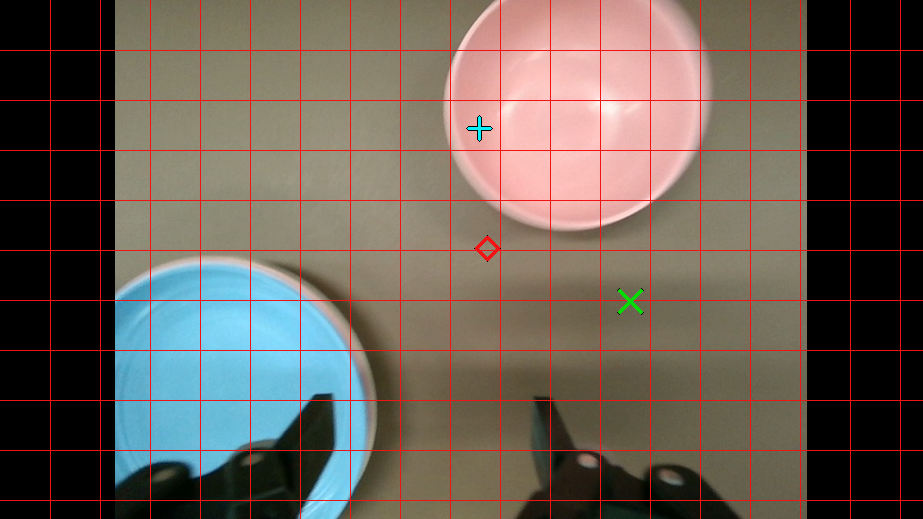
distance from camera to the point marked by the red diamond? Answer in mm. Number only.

277

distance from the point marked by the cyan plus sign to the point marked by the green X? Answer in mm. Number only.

146

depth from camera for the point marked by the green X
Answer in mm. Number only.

273

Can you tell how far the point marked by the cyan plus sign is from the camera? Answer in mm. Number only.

239

